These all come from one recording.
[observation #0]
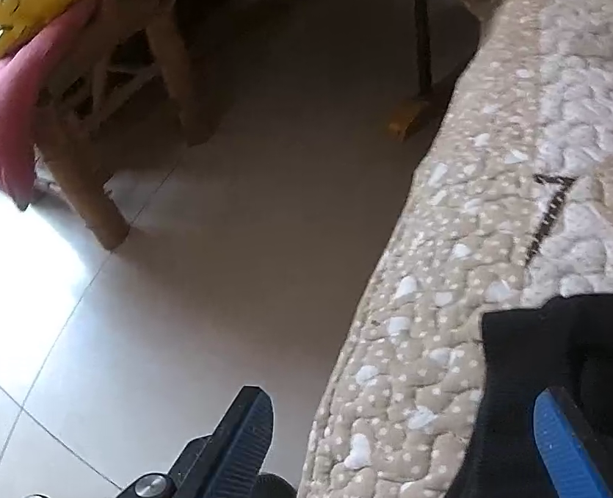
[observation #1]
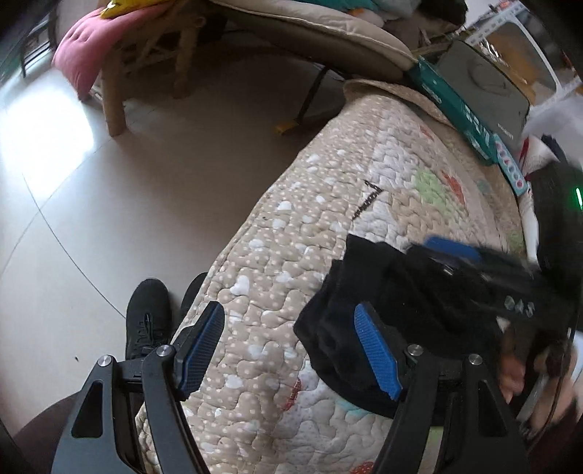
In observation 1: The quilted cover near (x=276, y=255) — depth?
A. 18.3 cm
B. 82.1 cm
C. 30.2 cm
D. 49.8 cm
A
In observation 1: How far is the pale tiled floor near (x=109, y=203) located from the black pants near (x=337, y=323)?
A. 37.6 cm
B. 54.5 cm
B
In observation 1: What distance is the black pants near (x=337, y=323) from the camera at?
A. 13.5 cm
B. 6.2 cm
A
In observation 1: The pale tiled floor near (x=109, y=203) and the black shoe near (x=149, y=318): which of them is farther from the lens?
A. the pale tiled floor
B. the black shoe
A
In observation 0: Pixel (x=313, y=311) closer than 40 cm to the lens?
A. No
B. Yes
A
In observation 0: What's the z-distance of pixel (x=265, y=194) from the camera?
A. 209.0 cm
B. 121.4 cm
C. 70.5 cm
C
